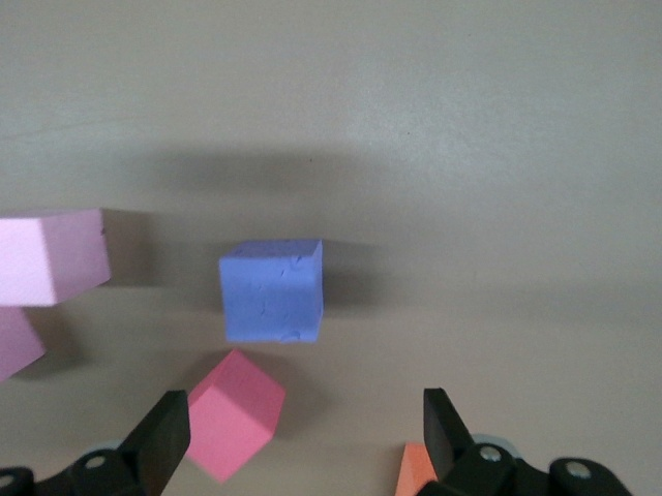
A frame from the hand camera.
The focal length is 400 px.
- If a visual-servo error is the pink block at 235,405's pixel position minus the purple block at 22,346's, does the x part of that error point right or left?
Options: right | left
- right
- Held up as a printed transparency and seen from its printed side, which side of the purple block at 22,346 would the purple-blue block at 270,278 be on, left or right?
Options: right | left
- right
